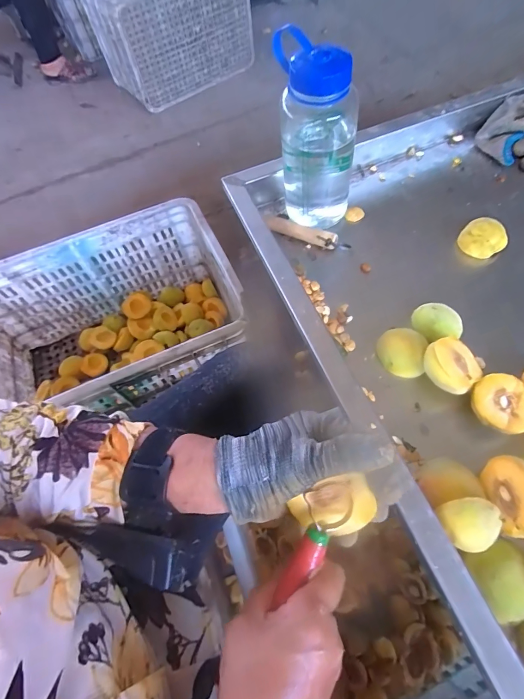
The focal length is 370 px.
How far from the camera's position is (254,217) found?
1.624 feet

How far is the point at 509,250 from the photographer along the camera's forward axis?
0.493 m

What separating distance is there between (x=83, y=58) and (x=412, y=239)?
70.66 inches

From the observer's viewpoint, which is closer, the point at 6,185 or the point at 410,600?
the point at 410,600

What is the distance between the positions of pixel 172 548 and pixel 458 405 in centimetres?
33.0

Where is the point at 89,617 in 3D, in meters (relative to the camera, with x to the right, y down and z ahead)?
(-0.112, 0.174, 0.251)

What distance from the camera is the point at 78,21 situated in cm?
143.0

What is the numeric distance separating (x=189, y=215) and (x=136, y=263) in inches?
6.70

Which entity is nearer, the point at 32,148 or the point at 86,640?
the point at 86,640

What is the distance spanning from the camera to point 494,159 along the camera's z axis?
1.811 feet

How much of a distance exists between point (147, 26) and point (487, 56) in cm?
145.4

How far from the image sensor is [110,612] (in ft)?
0.897

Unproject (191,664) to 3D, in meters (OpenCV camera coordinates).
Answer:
(-0.052, 0.234, 0.287)

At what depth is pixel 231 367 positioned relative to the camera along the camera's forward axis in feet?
1.303

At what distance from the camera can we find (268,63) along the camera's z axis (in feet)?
4.257

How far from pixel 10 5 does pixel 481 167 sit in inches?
73.24

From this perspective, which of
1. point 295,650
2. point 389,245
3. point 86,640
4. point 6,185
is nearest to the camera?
point 295,650

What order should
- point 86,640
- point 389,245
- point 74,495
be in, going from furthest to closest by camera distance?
1. point 389,245
2. point 74,495
3. point 86,640

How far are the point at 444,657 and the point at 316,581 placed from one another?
1.432 feet

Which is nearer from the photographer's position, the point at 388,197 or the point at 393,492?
the point at 393,492

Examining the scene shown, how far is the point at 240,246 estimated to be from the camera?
1.046 m

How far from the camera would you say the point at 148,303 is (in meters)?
0.902

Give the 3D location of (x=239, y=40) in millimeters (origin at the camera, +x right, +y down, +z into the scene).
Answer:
(-88, -1203, 1381)
